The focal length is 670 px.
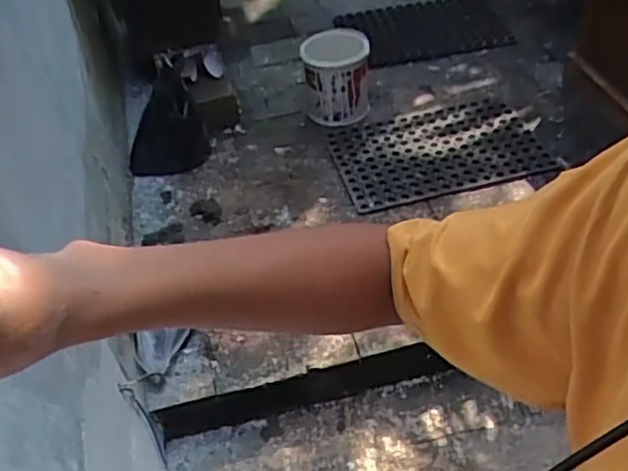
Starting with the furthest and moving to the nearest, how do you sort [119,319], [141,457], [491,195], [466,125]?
[466,125] → [491,195] → [141,457] → [119,319]

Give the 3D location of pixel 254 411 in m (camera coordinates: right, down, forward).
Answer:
(-0.126, 0.371, 1.375)

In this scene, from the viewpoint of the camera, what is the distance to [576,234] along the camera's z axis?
1.037 ft

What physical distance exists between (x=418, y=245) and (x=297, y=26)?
2247 millimetres

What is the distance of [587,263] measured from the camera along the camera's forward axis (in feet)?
1.01

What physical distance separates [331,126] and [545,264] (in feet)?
5.16

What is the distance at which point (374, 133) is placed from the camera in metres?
1.85

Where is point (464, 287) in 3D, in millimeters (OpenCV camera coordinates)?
(87, 30, 380)

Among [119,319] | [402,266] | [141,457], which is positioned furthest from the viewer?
[141,457]

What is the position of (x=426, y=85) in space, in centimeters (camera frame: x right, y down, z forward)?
(33.2, -43.5, 199.8)

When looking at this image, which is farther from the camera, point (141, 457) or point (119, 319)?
point (141, 457)

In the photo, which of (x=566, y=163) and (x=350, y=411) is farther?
(x=566, y=163)

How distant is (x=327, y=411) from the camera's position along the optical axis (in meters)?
1.39

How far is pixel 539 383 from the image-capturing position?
0.39m

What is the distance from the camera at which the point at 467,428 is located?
4.350 ft

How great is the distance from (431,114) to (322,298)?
157.6cm

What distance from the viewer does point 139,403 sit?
1.25 metres

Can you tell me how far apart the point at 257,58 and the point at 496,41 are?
767 mm

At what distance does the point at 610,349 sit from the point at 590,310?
20 mm

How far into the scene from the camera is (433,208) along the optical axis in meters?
1.64

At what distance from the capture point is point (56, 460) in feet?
2.49

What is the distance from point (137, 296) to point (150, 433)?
1.00 meters

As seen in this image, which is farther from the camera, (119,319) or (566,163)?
(566,163)
